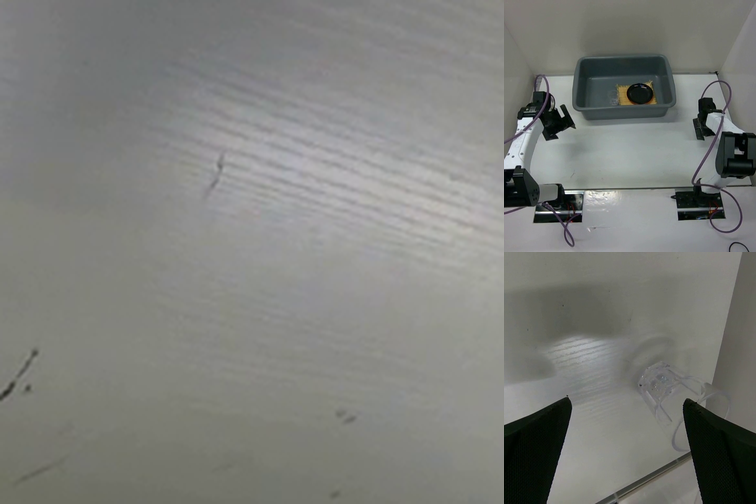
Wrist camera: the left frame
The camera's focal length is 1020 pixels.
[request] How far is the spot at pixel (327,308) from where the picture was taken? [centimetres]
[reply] I'd estimate 34.6 centimetres.
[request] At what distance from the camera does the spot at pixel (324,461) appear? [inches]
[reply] The spot at pixel (324,461) sits about 15.2 inches away.
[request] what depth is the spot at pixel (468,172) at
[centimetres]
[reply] That's 32.7 centimetres.
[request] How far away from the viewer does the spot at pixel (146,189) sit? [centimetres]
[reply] 30.3 centimetres from the camera.
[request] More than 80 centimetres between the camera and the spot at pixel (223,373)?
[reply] no
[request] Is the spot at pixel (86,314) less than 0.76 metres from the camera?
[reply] yes
